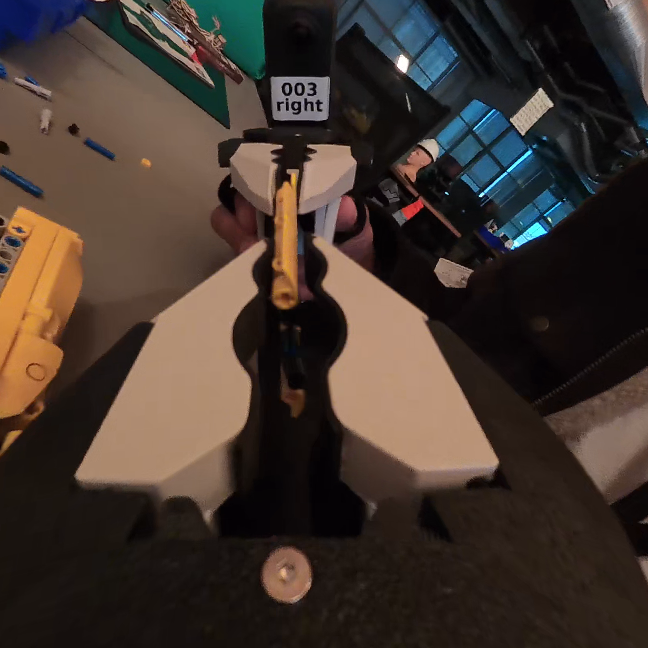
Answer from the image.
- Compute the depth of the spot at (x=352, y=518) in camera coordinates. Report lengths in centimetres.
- 22.9 centimeters.
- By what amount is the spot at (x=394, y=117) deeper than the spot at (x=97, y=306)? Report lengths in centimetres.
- 95.0 centimeters.
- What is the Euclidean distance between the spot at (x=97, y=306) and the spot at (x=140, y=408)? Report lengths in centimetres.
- 17.3 centimeters.
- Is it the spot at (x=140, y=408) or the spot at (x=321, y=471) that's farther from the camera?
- The spot at (x=321, y=471).
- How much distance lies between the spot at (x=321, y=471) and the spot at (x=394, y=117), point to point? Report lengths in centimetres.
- 116.8 centimeters.
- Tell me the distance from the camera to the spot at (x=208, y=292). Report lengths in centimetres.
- 10.2 centimeters.
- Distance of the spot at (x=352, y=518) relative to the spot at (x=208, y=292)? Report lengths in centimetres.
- 17.0 centimeters.
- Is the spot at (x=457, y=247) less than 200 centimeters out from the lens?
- No.
